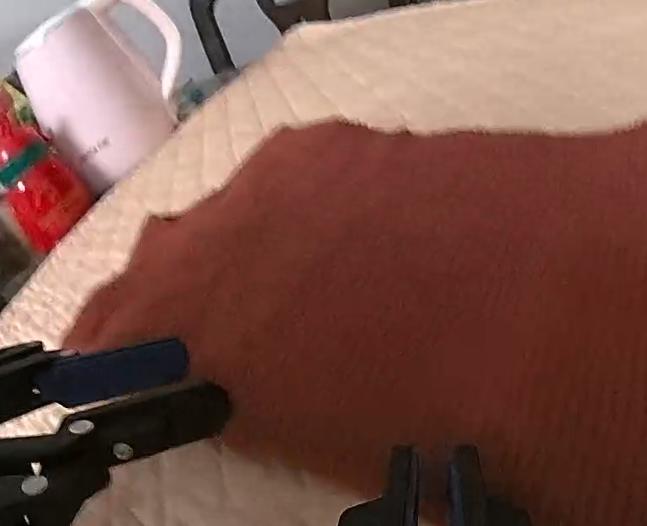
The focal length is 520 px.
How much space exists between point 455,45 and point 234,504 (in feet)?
1.290

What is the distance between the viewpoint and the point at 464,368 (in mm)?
141

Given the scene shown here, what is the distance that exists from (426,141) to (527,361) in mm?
158

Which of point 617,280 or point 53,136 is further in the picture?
point 53,136

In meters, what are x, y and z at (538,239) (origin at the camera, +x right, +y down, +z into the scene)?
(0.073, -0.009, 0.168)

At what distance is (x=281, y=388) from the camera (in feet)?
0.555

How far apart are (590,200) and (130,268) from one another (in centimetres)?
24.4

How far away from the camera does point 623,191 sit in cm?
16.8

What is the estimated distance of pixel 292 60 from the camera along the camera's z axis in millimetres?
587

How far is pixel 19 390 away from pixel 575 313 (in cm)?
19.3

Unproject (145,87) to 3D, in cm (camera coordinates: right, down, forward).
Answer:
(-20.1, -19.5, 52.7)

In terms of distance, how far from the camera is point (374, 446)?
0.457ft

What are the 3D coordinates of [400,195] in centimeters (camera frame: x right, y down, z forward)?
(3.3, -3.0, 22.4)

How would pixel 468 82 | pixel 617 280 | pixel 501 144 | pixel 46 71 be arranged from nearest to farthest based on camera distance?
pixel 617 280 → pixel 501 144 → pixel 468 82 → pixel 46 71

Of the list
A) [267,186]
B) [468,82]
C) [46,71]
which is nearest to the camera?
[267,186]

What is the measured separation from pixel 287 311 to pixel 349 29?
51.7 cm

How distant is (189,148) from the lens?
486 mm

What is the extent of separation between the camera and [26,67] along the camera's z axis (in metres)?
0.465

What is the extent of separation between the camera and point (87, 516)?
18.8 cm

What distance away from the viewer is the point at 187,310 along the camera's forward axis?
8.90 inches

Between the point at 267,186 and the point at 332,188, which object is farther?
the point at 267,186

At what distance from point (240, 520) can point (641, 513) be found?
0.124 m

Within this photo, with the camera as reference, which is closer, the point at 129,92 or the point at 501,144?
the point at 501,144
